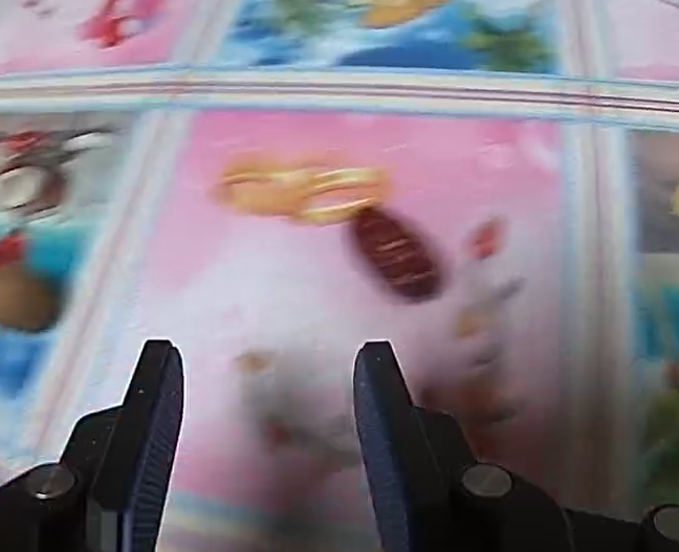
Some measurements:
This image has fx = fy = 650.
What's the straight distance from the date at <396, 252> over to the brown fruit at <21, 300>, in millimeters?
117 mm
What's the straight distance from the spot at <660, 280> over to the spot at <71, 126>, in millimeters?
206 mm
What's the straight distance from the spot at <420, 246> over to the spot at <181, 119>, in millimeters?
97 mm
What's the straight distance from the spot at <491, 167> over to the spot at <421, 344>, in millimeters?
59 mm
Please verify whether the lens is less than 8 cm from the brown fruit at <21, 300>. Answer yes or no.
no
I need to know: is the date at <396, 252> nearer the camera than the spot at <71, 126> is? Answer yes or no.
yes
